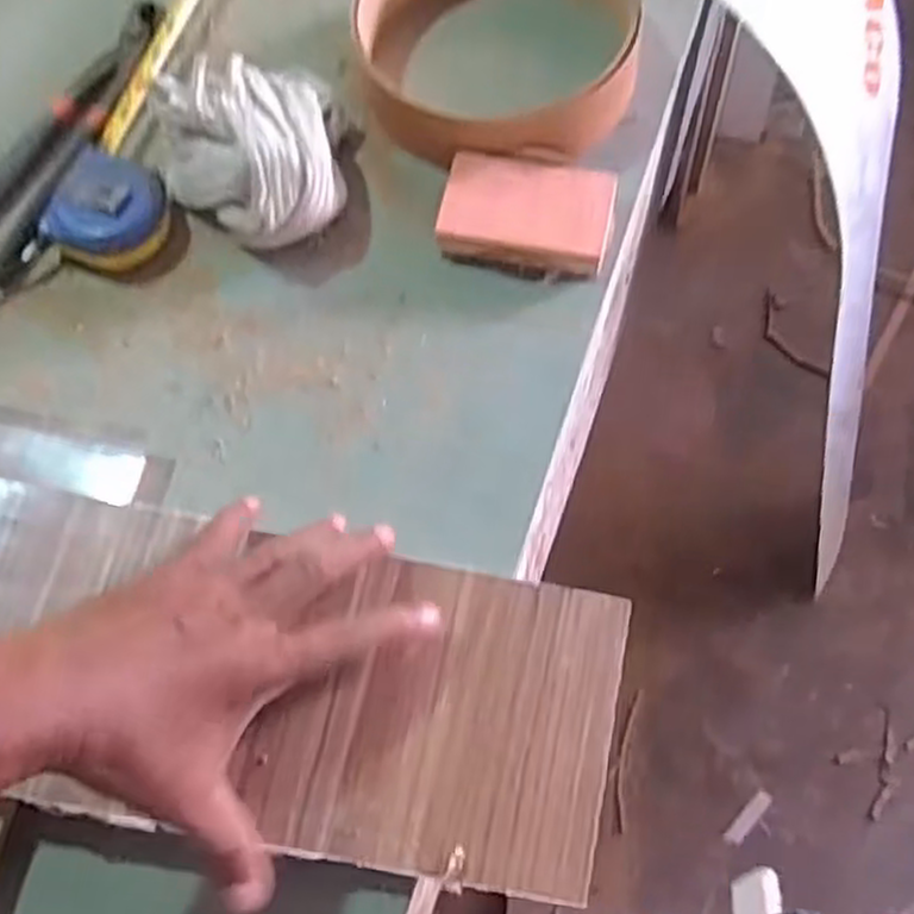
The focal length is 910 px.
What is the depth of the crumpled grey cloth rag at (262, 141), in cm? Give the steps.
Opposite edges: (156, 130), (350, 130)
Physical size ≈ 11.7 cm
Apparent size = 350 - 156 = 194 px
Distance from the camera = focal length · physical size / apparent size = 910 · 11.7 / 194 = 54.9 cm
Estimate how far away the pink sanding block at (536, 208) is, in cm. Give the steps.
Opposite edges: (440, 202), (612, 228)
Physical size ≈ 10.5 cm
Apparent size = √((612 - 440)² + (228 - 202)²) = 174 px
Distance from the camera = focal length · physical size / apparent size = 910 · 10.5 / 174 = 54.9 cm
